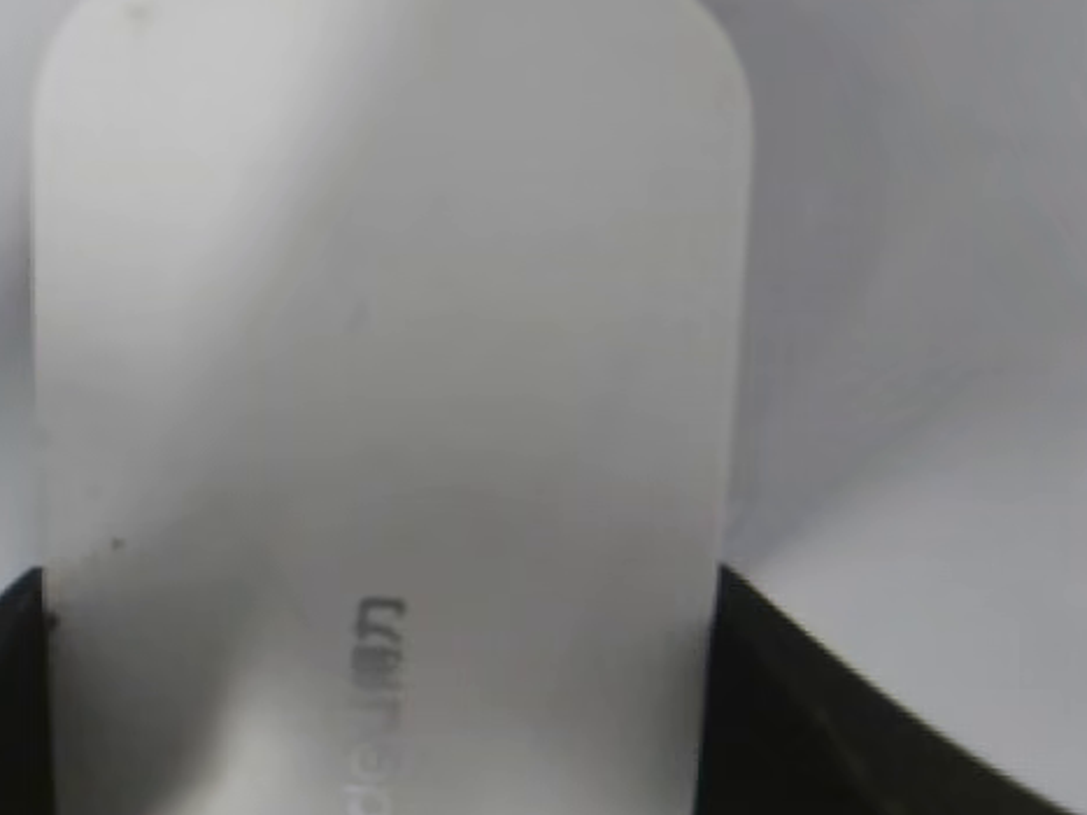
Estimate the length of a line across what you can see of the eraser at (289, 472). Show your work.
Real size ~ 6.5 cm
Edge pixels: (45, 472), (729, 472)
Size in the image = 729 - 45 = 684 px
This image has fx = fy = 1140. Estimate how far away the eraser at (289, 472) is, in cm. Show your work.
Distance from the camera = focal length * real size / size in the image = 1140 * 6.5 / 684 = 10.8 cm
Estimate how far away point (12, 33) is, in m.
0.12
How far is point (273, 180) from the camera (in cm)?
10.3
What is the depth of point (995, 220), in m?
0.12
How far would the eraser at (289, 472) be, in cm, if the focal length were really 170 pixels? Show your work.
Distance from the camera = focal length * real size / size in the image = 170 * 6.5 / 684 = 1.6 cm
